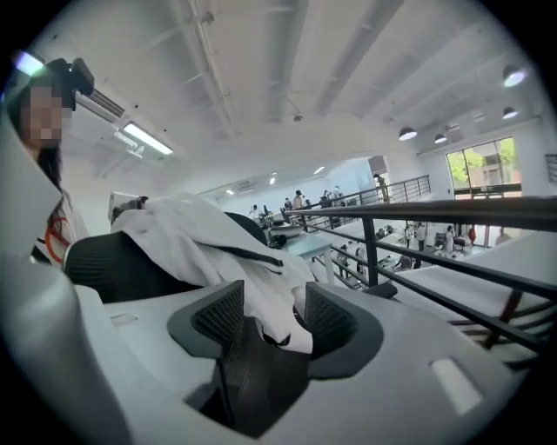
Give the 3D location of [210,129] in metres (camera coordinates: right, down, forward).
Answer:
(-1.657, -2.196, 2.706)

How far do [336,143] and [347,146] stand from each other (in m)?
0.42

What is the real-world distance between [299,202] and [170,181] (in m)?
4.50

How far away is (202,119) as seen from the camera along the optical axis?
2271mm

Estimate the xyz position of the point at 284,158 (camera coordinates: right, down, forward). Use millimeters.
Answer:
(212, -1706, 3576)

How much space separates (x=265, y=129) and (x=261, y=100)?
0.96m

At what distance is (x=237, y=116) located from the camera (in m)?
2.57

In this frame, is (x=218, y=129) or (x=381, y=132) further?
(x=381, y=132)

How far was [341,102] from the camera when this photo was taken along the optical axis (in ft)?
9.15

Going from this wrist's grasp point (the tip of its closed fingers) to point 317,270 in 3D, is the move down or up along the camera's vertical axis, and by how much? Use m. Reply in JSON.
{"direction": "down", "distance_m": 0.730}

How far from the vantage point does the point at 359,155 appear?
148.98 inches

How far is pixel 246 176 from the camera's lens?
3.57 m

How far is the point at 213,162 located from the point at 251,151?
3.735 feet

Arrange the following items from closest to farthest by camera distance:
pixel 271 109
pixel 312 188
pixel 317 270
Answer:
pixel 317 270
pixel 271 109
pixel 312 188

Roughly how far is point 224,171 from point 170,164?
1794 millimetres

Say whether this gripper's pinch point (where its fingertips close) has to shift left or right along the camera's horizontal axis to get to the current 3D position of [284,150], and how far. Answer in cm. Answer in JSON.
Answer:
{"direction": "right", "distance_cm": 22.0}

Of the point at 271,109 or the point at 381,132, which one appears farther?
the point at 381,132

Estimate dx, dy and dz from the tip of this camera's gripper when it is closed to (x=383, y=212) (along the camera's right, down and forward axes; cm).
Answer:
(55.4, -8.1, 45.9)

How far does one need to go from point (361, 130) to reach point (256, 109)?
349.8cm

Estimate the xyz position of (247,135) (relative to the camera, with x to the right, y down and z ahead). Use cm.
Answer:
(-82.8, -235.8, 333.0)

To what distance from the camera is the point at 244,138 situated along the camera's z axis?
3.35 metres

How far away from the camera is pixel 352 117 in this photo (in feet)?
11.17

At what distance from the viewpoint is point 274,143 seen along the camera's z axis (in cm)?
346.5

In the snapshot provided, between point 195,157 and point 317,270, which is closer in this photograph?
point 317,270

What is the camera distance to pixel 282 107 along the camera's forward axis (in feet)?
8.75

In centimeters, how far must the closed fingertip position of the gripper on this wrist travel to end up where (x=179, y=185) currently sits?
450.8

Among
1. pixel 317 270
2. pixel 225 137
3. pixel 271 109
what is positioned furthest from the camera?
pixel 225 137
